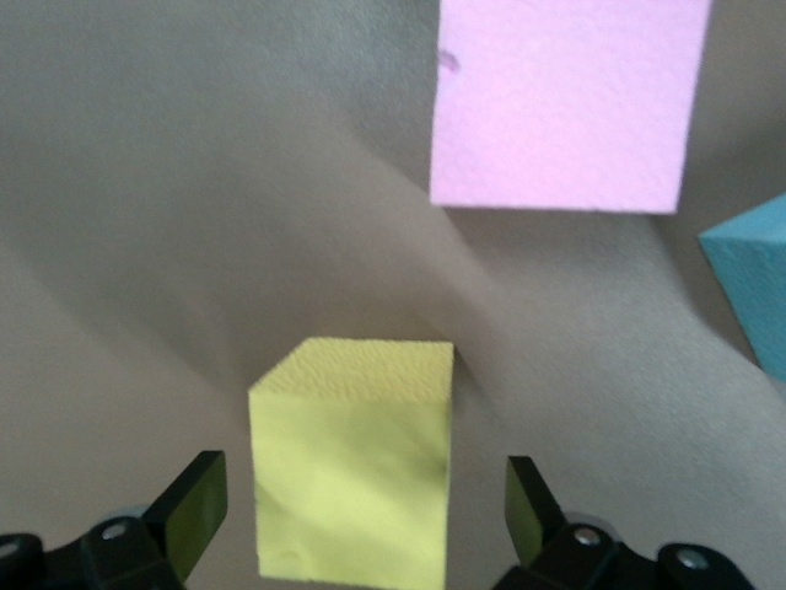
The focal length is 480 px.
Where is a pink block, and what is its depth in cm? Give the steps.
Location: (560, 98)
Endpoints: (436, 99), (692, 107)
Apparent span = √((692 − 436)² + (107 − 99)²) = 256 px
Real span ≈ 5.9 cm
Distance from the camera = focal length × real span / apparent span = 480 × 5.9 / 256 = 11.1 cm
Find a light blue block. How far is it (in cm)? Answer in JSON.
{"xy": [755, 295], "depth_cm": 15.3}
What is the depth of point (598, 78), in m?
0.110
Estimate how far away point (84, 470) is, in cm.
22.5
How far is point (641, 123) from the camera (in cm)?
11.0
